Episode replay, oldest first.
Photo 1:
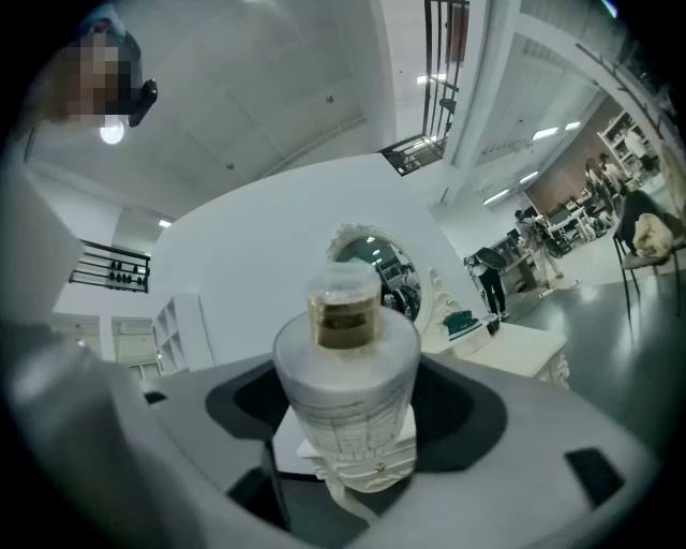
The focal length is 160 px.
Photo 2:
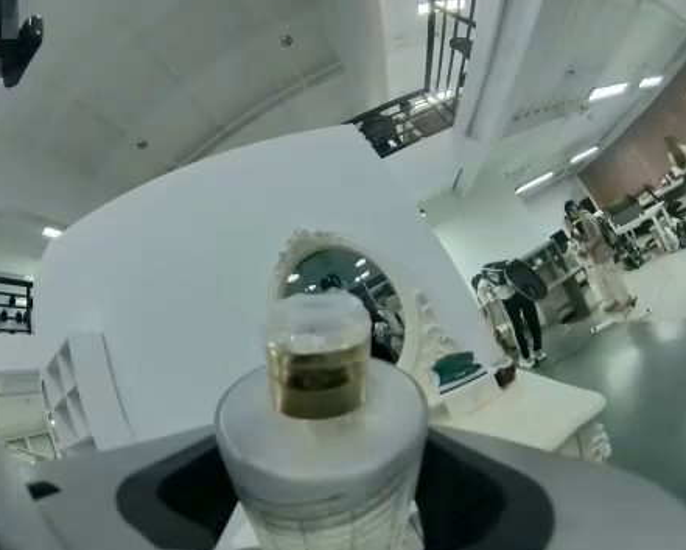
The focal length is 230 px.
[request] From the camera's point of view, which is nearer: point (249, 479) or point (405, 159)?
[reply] Point (249, 479).
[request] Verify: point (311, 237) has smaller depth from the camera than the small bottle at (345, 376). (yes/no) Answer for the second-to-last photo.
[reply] No.
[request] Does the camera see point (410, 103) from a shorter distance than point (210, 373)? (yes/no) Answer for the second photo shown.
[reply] No.
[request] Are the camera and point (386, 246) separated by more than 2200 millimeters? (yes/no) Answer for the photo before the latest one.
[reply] No.
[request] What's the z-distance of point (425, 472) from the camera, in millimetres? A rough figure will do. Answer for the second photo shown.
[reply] 74 millimeters.
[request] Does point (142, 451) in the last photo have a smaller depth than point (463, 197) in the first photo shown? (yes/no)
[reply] Yes.
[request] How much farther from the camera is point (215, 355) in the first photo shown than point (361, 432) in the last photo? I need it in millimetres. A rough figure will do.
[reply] 1035 millimeters.
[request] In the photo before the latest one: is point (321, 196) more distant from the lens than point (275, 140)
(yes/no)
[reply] No.
